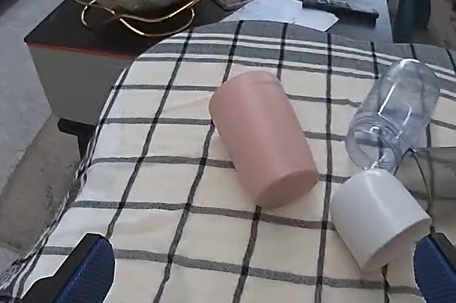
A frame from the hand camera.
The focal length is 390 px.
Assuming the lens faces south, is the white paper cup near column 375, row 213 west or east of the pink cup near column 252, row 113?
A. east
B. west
B. west
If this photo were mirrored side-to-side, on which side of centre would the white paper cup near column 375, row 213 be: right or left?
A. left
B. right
A. left
